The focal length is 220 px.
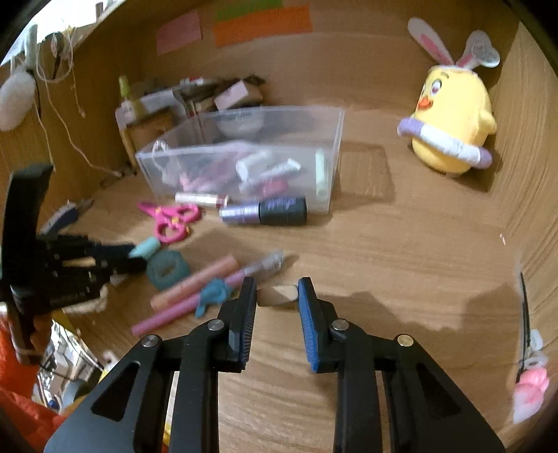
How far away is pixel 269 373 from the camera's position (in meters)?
0.118

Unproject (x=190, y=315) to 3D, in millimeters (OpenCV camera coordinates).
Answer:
(-68, 68, 154)

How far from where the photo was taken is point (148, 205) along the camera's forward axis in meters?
0.276

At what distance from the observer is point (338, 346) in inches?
2.66

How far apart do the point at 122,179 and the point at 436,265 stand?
21.90 inches

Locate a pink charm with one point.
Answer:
[529,393]

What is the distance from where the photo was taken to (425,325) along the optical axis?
120mm

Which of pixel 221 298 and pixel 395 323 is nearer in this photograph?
pixel 395 323

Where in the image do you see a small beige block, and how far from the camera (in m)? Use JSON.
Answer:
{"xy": [278, 295], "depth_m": 0.126}

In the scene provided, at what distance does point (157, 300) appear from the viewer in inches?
5.94

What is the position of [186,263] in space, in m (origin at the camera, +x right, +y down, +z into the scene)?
(-0.079, 0.029, 0.179)

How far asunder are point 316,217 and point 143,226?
21.9 cm

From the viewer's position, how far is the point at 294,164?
0.188 m

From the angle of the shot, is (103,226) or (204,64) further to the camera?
(204,64)

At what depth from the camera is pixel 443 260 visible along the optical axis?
0.155 meters

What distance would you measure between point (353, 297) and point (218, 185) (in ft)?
0.607

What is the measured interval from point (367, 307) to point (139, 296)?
0.200 m

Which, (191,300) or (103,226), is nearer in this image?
(191,300)

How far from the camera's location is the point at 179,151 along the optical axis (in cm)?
21.4
